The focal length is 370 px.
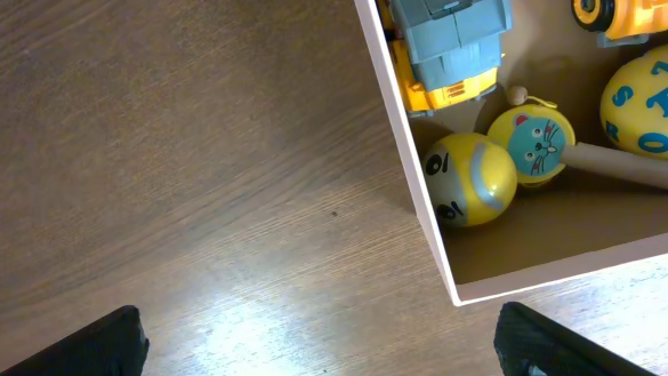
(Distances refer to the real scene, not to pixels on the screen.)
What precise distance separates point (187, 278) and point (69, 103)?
160mm

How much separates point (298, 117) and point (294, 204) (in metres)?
0.066

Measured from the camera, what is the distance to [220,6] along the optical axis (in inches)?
9.21

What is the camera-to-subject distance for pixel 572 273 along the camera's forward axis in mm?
176

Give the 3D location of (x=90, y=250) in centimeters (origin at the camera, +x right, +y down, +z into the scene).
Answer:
(-20.5, 5.3, 30.4)

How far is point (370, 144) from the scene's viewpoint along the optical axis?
0.859ft

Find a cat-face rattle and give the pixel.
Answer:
(531, 148)

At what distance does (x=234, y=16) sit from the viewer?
23.6 cm

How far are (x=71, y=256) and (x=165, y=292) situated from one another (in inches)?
3.30

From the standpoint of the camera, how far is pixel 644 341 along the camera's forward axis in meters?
0.313

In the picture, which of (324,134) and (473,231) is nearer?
(473,231)

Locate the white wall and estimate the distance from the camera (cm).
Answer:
[415, 158], 16.0 cm

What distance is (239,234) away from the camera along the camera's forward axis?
0.292 meters

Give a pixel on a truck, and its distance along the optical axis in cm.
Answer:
(449,38), 16.4 cm

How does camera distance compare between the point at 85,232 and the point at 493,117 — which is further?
the point at 85,232

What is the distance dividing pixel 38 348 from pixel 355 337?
0.307 metres

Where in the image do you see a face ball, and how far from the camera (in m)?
(472, 180), 0.208 m

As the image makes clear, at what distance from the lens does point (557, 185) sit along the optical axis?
25.4 cm

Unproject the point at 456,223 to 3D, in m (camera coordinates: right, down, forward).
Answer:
(0.074, 0.022, 0.227)

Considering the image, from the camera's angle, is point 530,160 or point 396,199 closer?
point 530,160

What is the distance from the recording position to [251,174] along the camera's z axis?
0.273 metres
